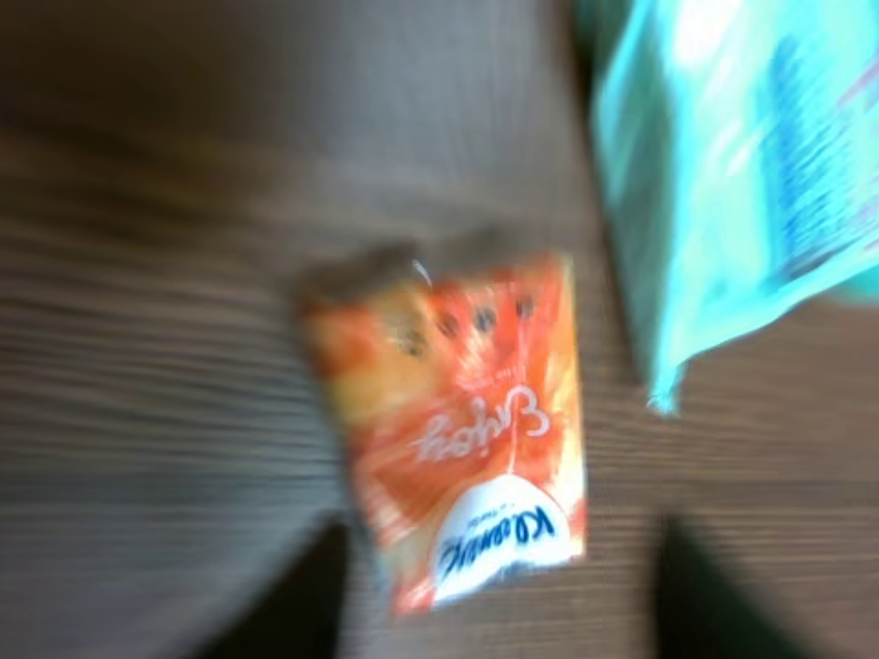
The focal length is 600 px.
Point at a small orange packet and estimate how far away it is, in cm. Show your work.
Pixel: (445, 356)
Opposite edges: (351, 457), (577, 389)
Span in pixels = sqrt((577 - 351)^2 + (457 - 389)^2) = 236 px
True span ≈ 4.5 cm
Distance = focal length * true span / span in pixels = 600 * 4.5 / 236 = 11.4 cm
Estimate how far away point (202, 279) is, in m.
0.113
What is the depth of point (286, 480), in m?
0.134
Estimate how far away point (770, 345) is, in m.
0.165
